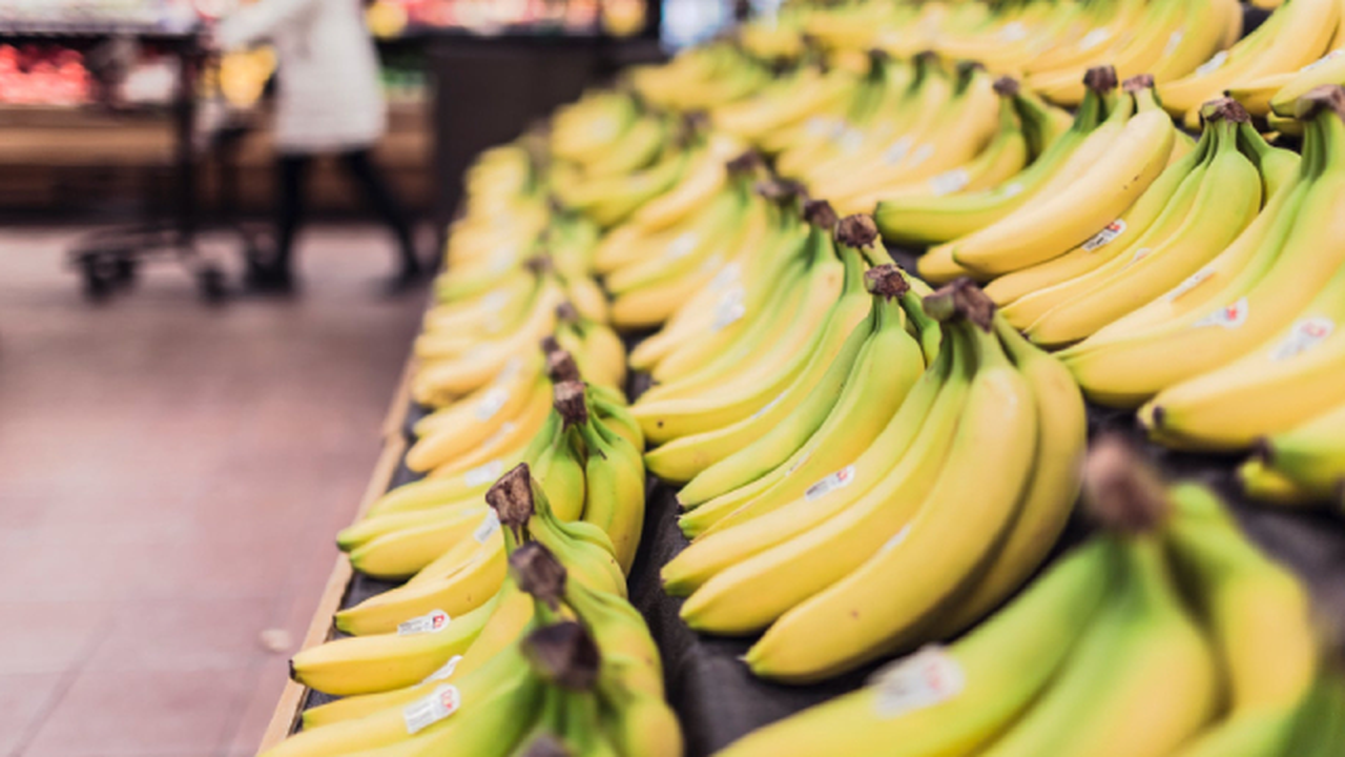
What distance is the banana located at (927, 530) from the camera at in millimetres? Just the number. 673
Checking: how far is the banana located at (927, 530) from the bunch of bananas located at (892, 490) in millimetres? Just the number. 49
Quick one: depth of the bunch of bananas located at (892, 490) in millimetres? Just the number. 719
